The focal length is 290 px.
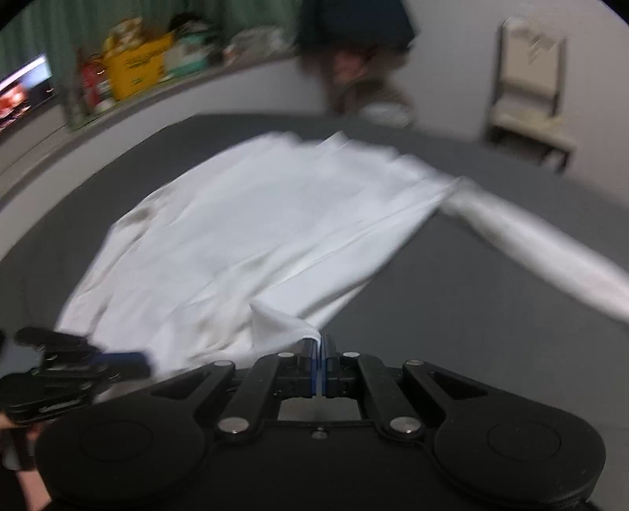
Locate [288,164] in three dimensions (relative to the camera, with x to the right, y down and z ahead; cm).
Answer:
(-5.1, -18.1, 45.2)

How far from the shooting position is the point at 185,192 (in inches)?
16.40

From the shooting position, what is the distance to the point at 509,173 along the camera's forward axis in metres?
0.445

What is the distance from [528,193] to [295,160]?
15.97 inches

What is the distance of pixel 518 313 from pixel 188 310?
1.070 feet

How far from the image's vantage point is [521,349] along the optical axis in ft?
0.728

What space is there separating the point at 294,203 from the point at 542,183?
47.6cm

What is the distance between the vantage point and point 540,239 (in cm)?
30.3

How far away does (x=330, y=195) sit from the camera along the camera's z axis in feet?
1.252

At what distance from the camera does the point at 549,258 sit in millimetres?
287

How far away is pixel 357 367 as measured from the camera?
98 millimetres

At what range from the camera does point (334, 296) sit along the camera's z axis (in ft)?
0.882

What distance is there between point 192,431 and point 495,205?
422mm

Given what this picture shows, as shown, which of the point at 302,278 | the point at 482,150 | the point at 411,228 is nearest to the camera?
the point at 302,278

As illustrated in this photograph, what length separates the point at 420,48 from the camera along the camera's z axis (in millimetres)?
1261

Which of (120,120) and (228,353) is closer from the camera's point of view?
(228,353)

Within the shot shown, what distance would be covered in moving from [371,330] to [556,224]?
1.186 ft

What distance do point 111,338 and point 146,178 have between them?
0.387m

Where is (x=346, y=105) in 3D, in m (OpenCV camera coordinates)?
(0.158, -1.037, 1.578)

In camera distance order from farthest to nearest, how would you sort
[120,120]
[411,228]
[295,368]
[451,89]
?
1. [451,89]
2. [120,120]
3. [411,228]
4. [295,368]

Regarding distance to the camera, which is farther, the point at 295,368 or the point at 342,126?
the point at 342,126

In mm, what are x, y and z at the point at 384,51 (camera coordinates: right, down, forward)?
(388, -1359, 1373)
